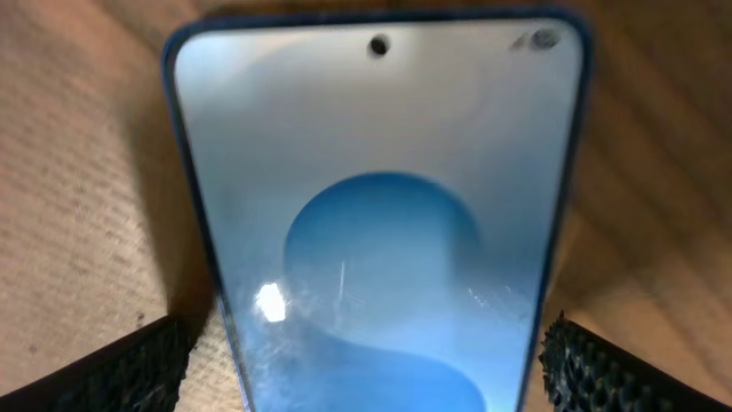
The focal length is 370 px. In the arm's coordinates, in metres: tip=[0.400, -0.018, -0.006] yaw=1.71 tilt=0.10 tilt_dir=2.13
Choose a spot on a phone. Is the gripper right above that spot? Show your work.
Phone: at (378, 126)
Where the gripper would land: (365, 337)
Gap right in the picture ~ 0.003 m
Gap up in the picture ~ 0.054 m
Picture right, in the arm's axes = (cos(yaw), sin(yaw)) = (cos(1.71), sin(1.71)) = (-0.139, 0.990)
Picture up, in the arm's axes = (-sin(yaw), cos(yaw)) = (-0.990, -0.139)
Move = gap right * picture right + gap up * picture up = 0.003 * (-0.139, 0.990) + 0.054 * (-0.990, -0.139) = (-0.054, -0.005) m
New position = tip + move = (0.400, -0.018) + (-0.054, -0.005) = (0.346, -0.023) m
Distance to move = sqrt((-0.054)**2 + (-0.005)**2) = 0.054 m
Lined up (within 0.02 m)? 0.054 >= 0.02, so no
